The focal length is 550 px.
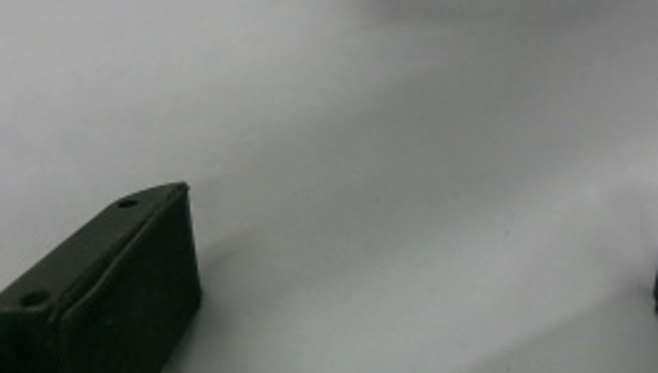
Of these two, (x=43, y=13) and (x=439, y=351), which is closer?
(x=439, y=351)

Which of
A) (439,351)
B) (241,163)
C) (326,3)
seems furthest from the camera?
(326,3)

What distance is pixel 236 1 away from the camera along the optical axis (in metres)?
0.139

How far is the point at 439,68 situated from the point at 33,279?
0.301ft

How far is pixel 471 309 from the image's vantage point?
9.7 cm

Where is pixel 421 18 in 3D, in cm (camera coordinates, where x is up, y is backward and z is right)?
(4.2, -13.3, 2.3)

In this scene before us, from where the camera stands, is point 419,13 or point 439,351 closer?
point 439,351

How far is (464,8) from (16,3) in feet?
0.370

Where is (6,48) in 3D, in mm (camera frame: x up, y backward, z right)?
(33, -136, -76)

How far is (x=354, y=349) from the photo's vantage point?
0.311 ft

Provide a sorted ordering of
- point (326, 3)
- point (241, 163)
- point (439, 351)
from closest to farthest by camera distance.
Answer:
1. point (439, 351)
2. point (241, 163)
3. point (326, 3)

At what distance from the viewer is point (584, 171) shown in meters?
0.109

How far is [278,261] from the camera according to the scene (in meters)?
0.104

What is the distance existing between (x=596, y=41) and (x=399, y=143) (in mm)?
58

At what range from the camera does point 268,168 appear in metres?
0.114

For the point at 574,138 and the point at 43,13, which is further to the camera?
the point at 43,13

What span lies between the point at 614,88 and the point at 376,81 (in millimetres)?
55

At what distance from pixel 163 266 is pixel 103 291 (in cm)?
1.3

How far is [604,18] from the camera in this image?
12.9 cm

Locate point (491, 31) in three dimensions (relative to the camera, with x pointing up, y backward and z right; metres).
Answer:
(0.038, -0.129, 0.040)

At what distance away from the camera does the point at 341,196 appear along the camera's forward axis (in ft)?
0.360

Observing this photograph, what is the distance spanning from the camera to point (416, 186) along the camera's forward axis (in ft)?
0.359

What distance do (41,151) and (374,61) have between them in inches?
2.93
